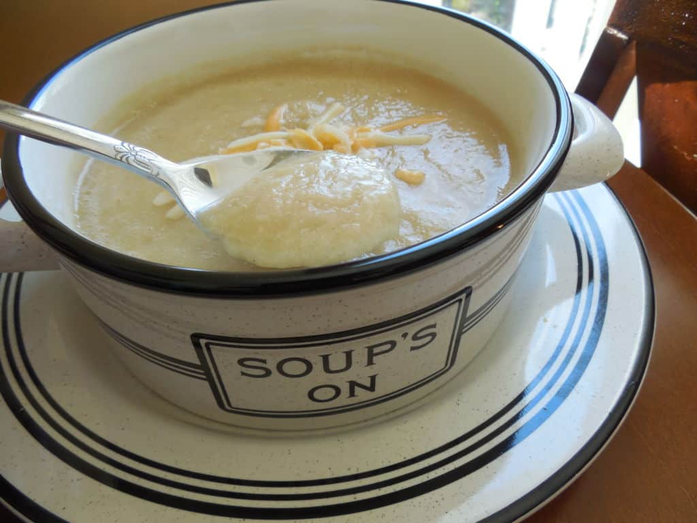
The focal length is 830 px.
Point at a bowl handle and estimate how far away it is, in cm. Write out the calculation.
Location: (589, 148)
Endpoints: (582, 186), (597, 108)
Apparent size = √((597 − 582)² + (186 − 108)²) = 79 px
Actual size ≈ 1.8 cm
Distance = focal length × actual size ÷ apparent size = 830 × 1.8 ÷ 79 = 18.9 cm
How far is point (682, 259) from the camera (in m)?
0.222
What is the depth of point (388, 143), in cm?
23.0
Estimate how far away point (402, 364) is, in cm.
16.7
